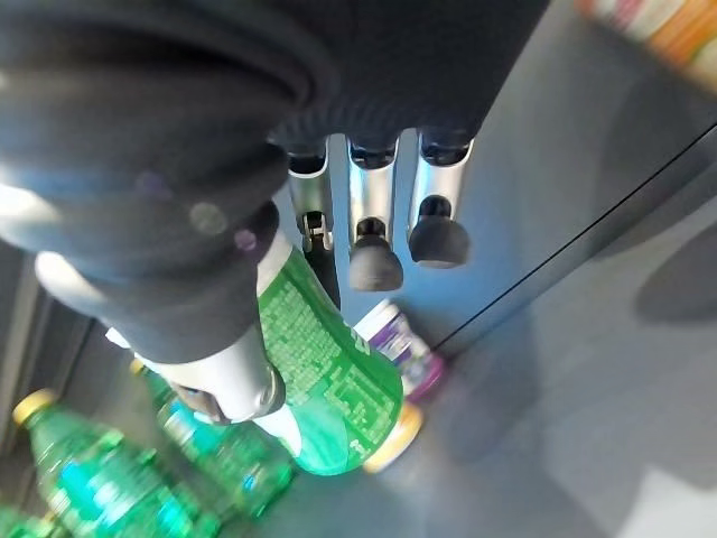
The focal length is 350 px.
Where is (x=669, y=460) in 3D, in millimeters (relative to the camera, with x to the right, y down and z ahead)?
(106, 56, 113)

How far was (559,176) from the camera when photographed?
29.5 centimetres

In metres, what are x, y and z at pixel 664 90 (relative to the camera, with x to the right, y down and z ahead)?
(0.234, -0.142, 0.252)

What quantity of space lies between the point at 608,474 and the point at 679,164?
10.18 inches

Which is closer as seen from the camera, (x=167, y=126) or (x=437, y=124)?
(x=167, y=126)

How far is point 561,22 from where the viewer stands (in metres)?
0.261

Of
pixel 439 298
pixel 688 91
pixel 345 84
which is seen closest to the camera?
pixel 345 84

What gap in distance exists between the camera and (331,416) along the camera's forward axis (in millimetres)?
134

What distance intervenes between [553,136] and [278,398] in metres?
0.301

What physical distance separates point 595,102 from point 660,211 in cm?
9.7

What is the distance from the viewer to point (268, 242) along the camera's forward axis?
0.076m

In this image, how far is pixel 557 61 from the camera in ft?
0.879

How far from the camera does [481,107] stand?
0.079 metres

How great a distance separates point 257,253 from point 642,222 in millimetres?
328

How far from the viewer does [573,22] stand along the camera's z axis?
25.8 cm

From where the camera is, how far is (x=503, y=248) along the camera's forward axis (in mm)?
329

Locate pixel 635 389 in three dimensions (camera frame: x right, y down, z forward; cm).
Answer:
(12.5, 4.3, 15.0)

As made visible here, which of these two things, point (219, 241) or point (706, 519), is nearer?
point (219, 241)

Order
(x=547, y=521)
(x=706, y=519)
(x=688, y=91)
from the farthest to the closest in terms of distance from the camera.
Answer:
(x=688, y=91)
(x=547, y=521)
(x=706, y=519)

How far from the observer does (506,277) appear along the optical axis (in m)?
0.334

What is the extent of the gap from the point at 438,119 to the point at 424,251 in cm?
5.7

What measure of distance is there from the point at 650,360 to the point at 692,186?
0.613 feet
